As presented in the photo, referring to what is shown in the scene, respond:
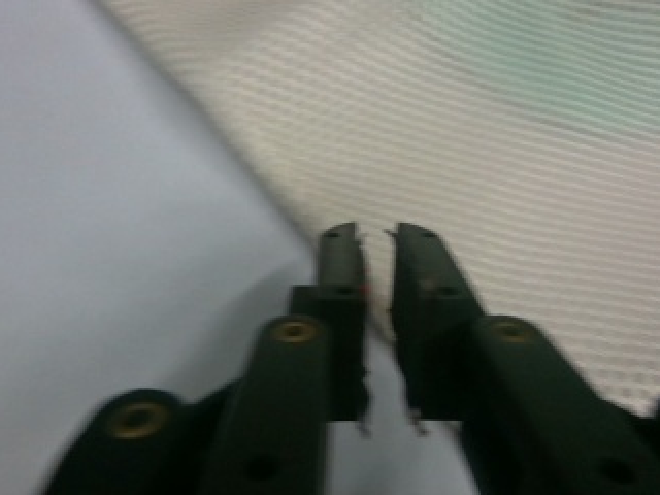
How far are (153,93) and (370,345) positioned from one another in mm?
114

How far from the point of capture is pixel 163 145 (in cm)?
14.7

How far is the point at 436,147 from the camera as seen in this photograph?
15.2 centimetres

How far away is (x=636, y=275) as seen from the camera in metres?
0.138

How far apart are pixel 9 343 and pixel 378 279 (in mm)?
98

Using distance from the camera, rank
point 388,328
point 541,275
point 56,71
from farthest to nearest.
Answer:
1. point 56,71
2. point 541,275
3. point 388,328

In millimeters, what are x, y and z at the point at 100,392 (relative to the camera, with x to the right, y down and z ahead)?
(-58, 37, 114)

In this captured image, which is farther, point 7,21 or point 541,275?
point 7,21

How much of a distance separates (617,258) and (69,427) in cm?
16.4

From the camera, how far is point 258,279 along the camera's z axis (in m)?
0.130

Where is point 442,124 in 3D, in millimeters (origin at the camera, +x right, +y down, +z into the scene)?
(39, -43, 155)

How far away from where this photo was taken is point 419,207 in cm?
14.1

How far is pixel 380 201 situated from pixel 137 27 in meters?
0.110

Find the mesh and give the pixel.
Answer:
(566, 155)

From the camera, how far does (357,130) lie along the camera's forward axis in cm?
15.0

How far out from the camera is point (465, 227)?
0.458 ft

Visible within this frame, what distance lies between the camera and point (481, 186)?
0.483 feet

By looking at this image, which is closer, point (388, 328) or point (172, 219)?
point (388, 328)
